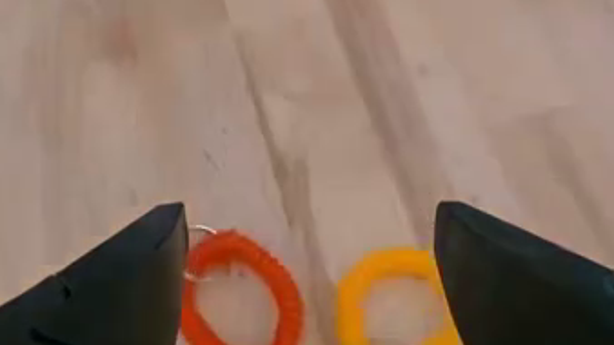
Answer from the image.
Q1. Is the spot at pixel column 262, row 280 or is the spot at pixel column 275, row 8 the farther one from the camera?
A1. The spot at pixel column 275, row 8.

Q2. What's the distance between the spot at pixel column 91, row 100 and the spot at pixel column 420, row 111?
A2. 14.7 cm.

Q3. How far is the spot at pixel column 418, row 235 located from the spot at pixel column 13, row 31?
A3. 20.8 cm.

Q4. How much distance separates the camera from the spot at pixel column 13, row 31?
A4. 26.7 cm.

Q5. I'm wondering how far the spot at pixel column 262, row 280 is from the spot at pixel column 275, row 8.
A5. 13.1 cm.

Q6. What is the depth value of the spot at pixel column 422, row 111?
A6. 26.4 cm.

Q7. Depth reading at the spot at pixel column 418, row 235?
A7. 24.2 cm.

